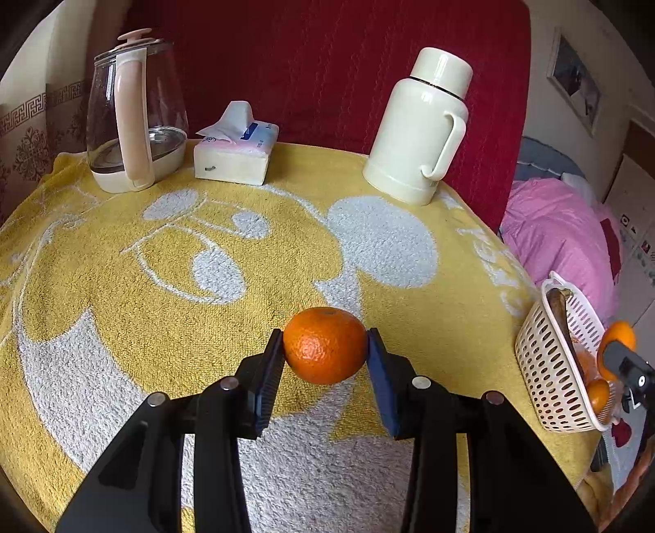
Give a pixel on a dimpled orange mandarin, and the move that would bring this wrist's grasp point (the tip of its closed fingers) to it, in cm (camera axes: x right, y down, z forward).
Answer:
(325, 344), offset (0.1, -0.5, -3.1)

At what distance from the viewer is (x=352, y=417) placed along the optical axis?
0.438 feet

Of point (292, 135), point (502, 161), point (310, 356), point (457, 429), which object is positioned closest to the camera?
point (457, 429)

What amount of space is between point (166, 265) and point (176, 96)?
0.789ft

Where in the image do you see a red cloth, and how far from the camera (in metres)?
[327, 62], 0.604 metres

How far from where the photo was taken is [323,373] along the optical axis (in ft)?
0.33

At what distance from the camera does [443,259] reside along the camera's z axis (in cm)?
26.9

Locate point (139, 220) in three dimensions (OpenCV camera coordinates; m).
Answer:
(-0.185, -0.050, 0.198)

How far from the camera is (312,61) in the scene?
1.948ft

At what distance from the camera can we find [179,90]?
228 millimetres

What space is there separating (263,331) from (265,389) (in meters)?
0.09

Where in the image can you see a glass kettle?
(134, 114)

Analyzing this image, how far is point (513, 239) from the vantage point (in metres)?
1.03

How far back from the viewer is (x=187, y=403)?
0.229 ft

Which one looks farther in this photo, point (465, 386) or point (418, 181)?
point (418, 181)

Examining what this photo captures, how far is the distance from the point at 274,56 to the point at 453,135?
2.192ft

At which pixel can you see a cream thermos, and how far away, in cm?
(422, 127), 28.1 cm

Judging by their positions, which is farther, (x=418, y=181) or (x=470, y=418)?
(x=418, y=181)

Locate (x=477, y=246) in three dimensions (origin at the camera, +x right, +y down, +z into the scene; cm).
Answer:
(22.4, -3.5, 32.0)

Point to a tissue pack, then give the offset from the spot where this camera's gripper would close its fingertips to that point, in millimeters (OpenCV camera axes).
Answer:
(234, 147), offset (-104, -176, 123)

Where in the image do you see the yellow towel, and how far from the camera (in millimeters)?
(164, 310), 150 millimeters

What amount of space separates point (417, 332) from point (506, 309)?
146 mm

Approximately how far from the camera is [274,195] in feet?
0.91
